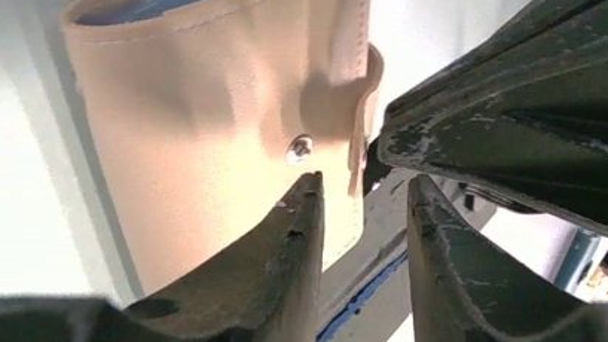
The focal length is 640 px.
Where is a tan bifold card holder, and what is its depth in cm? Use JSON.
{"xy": [229, 84], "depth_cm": 13.9}
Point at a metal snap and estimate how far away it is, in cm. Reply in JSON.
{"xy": [304, 144], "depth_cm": 16.8}
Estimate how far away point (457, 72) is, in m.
0.160
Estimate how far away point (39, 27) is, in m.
0.123
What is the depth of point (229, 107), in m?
0.142
